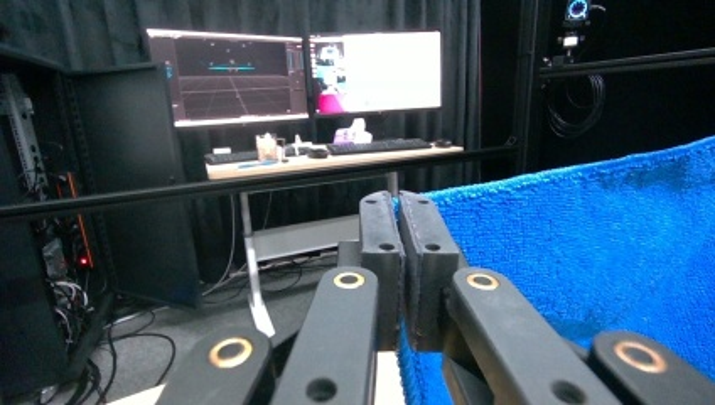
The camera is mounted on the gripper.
nearer the camera, pixel 440,174 or pixel 307,196 - pixel 307,196
lens-to-pixel 311,41 distance - 1.59 meters
pixel 316,265 vs pixel 503,147 depth delta - 0.73 meters
camera range to pixel 317,262 - 2.20 meters
